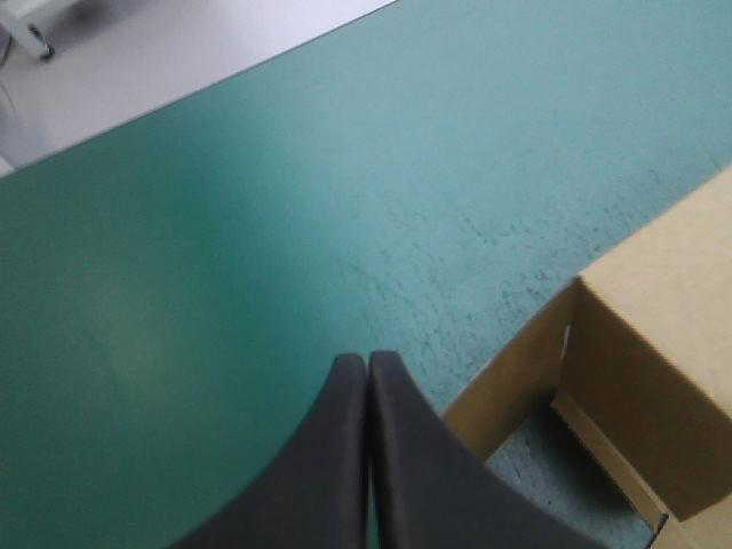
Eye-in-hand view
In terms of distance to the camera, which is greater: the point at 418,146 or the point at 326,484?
As for the point at 418,146 and the point at 326,484, the farther away is the point at 418,146.
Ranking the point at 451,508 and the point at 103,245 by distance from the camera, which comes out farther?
Between the point at 451,508 and the point at 103,245, the more distant from the lens is the point at 103,245.
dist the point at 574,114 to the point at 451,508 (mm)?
In the real scene, the point at 574,114 and the point at 451,508 are separated by 481 mm, point to point.
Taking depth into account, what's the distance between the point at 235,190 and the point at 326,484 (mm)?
The straight-line distance between the point at 235,190 and the point at 326,484 is 460 mm.
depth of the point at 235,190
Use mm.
The photo places the point at 235,190 at a depth of 511 mm.
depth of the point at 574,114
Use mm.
The camera depth at the point at 574,114 is 491 mm.
